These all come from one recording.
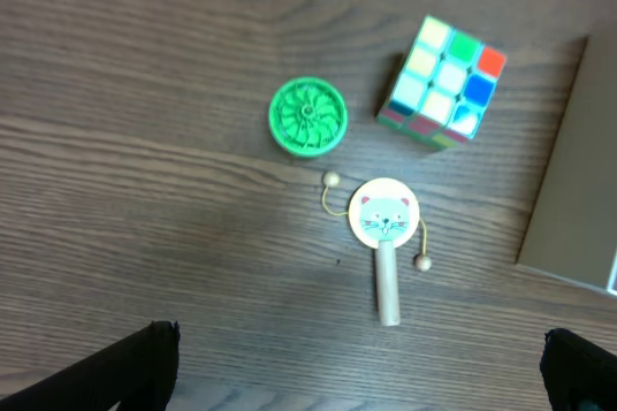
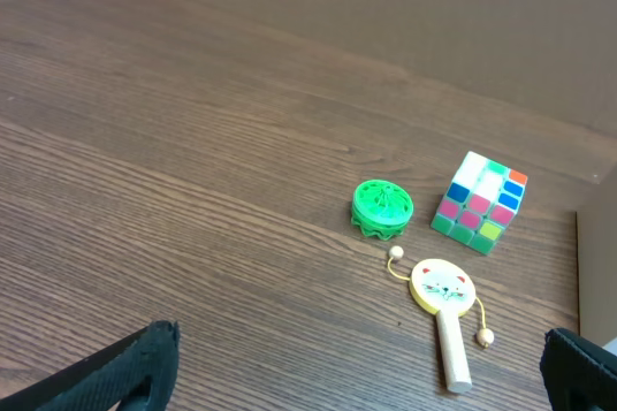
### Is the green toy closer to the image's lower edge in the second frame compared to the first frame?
Yes.

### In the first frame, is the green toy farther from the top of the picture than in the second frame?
No.

